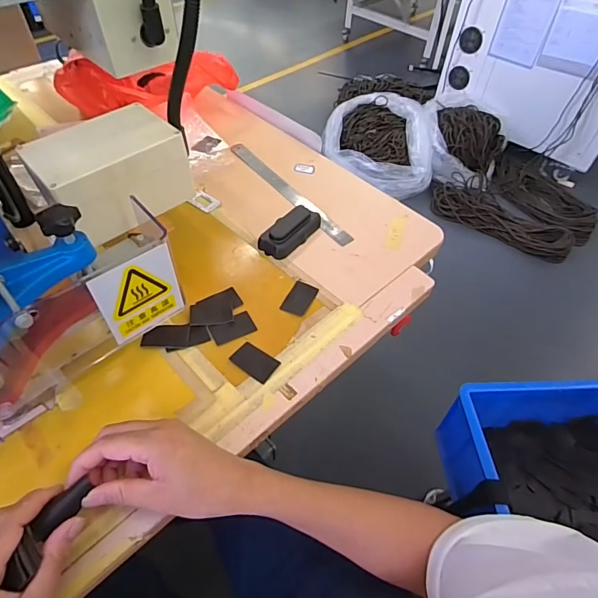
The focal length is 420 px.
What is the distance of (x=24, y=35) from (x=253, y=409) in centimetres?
67.8

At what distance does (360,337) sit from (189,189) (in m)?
0.29

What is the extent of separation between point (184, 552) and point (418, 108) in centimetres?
204.7

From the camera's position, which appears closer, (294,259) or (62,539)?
(62,539)

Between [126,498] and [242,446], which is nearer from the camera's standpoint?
[126,498]

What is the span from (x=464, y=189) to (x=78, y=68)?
1.72m

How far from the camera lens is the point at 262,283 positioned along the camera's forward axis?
58.1 cm

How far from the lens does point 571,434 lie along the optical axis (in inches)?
28.64

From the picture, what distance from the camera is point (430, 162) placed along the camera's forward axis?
191.9cm

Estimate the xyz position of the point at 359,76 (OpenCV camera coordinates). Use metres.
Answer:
(0.342, -1.262, 2.356)

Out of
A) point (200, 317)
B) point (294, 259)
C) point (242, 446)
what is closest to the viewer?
point (242, 446)

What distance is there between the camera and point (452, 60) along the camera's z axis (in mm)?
2094

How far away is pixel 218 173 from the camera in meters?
0.73

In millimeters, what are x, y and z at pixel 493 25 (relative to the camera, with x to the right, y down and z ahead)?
(891, -1254, 1907)

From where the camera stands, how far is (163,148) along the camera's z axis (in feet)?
1.57

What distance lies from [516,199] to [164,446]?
6.917ft

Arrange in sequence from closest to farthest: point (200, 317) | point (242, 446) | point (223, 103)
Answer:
point (242, 446) → point (200, 317) → point (223, 103)

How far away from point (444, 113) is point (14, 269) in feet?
6.96

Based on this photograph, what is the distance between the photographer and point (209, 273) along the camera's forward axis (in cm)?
58.3

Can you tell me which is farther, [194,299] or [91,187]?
[194,299]

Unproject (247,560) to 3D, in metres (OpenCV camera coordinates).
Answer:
(-0.076, 0.382, 0.607)

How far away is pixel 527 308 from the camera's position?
1.70m

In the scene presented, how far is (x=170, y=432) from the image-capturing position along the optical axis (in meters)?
0.38
